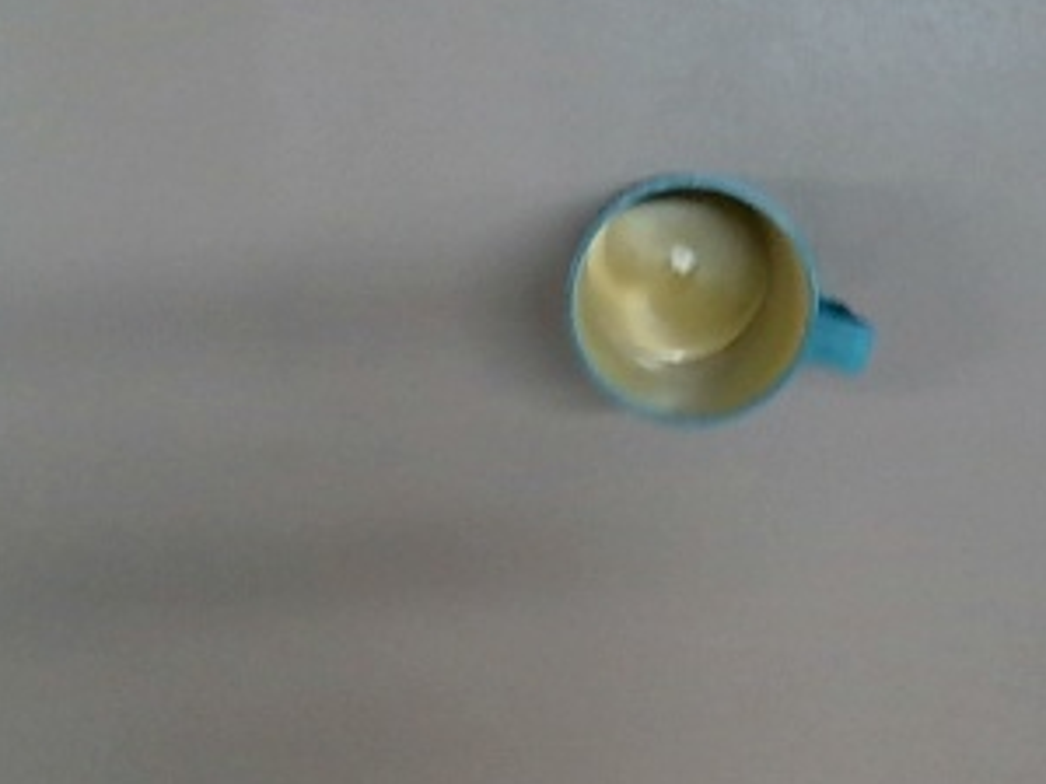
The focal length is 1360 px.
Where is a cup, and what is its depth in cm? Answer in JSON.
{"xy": [694, 302], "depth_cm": 53.2}
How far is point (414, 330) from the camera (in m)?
0.541
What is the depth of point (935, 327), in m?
0.536
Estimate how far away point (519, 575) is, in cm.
56.5
